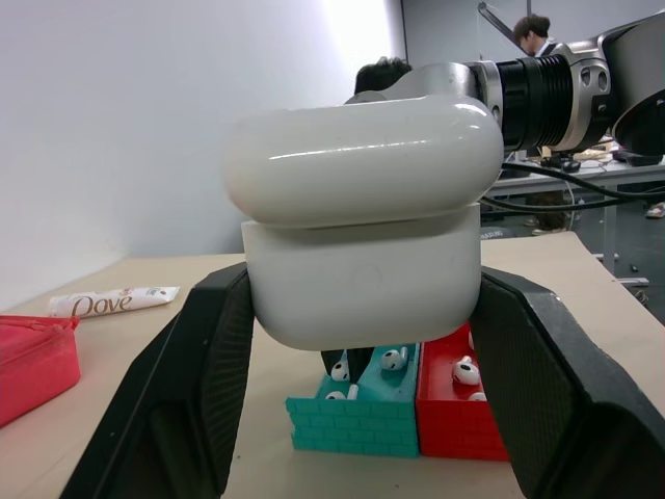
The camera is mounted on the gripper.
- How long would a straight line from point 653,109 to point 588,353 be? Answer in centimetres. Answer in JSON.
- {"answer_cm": 24.7}
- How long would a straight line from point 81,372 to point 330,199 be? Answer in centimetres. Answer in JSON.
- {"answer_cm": 45.3}
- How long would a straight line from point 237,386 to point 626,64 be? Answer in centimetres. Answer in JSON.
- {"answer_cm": 28.3}
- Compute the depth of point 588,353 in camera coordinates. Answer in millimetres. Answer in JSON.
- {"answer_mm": 61}
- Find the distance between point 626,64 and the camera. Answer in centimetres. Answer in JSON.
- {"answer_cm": 23.5}
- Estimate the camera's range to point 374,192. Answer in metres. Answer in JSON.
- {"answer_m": 0.074}
